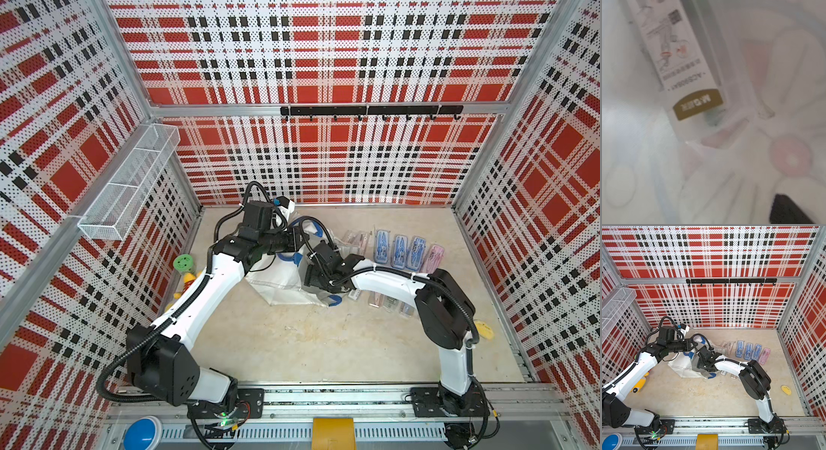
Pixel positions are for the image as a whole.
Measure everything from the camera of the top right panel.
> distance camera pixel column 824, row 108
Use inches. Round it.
Roughly 5 inches from the viewpoint.
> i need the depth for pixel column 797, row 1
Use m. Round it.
Maybe 0.13 meters.
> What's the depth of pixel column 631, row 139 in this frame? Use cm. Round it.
Depth: 16 centimeters.
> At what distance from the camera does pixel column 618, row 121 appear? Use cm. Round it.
I'd say 16 centimeters.
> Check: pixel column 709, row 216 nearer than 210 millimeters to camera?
Yes
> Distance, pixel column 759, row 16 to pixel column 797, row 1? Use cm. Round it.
My estimate is 2 centimeters.
